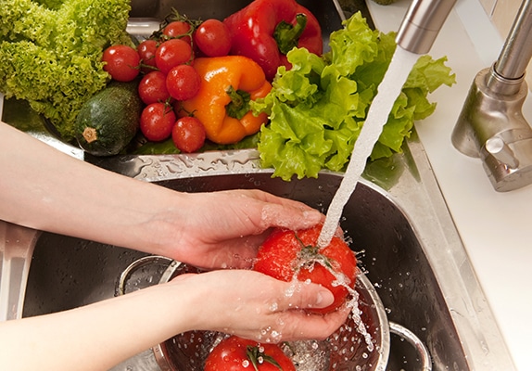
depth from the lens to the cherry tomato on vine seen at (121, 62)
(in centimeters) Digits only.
93.6
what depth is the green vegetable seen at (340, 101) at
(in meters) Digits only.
0.889
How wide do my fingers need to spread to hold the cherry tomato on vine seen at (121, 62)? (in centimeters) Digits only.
4.0
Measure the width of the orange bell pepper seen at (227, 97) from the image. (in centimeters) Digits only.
8.5
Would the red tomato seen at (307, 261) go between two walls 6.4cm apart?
No.
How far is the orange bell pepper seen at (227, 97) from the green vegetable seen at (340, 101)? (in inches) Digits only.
4.8
